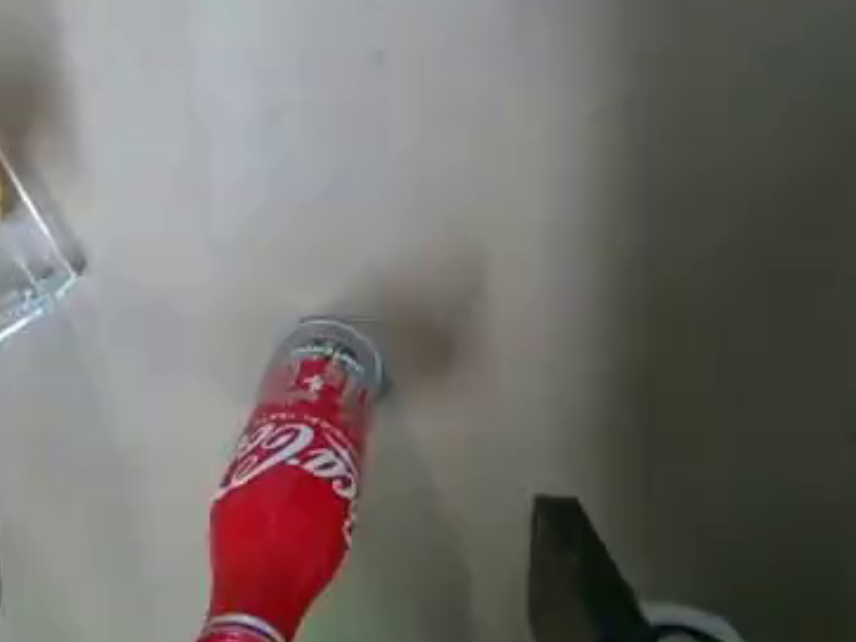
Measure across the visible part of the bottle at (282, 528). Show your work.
True span ≈ 4.9 cm
Endpoints: (214, 506), (346, 550)
Span in pixels = sqrt((346 - 214)^2 + (550 - 506)^2) = 139 px
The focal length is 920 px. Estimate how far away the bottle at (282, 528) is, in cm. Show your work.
Depth = focal length * true span / span in pixels = 920 * 4.9 / 139 = 32.4 cm
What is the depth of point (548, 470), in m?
0.431
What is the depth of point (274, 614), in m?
0.283
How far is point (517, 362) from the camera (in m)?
0.412
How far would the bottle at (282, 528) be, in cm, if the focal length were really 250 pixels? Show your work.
Depth = focal length * true span / span in pixels = 250 * 4.9 / 139 = 8.8 cm
